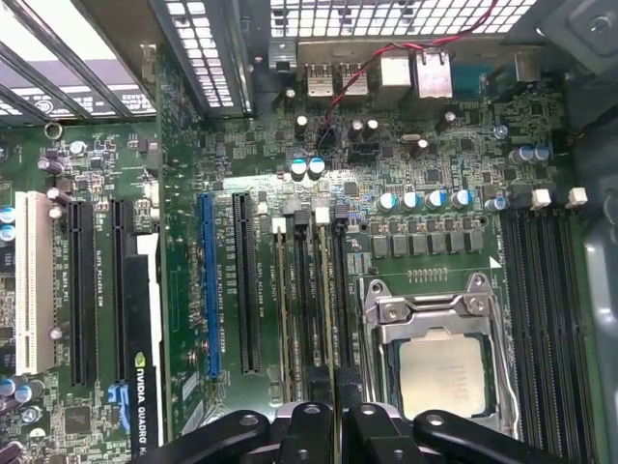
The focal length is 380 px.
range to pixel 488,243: 20.8 centimetres.
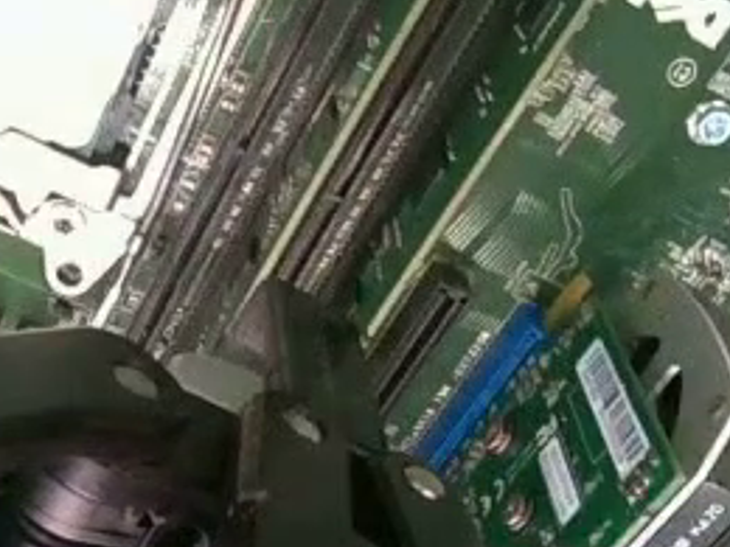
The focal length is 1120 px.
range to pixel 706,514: 16.8 centimetres.
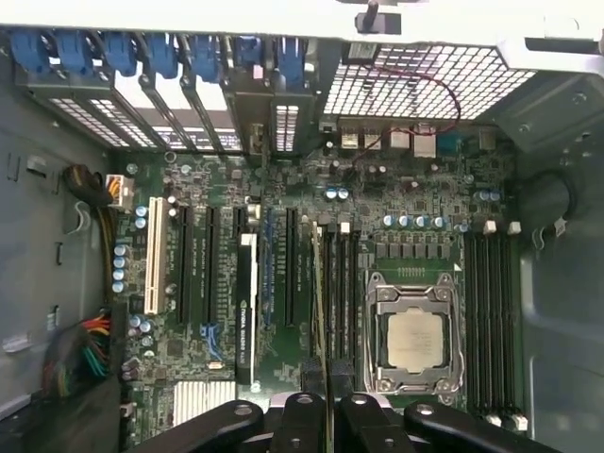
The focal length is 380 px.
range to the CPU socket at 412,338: 28.5 centimetres.
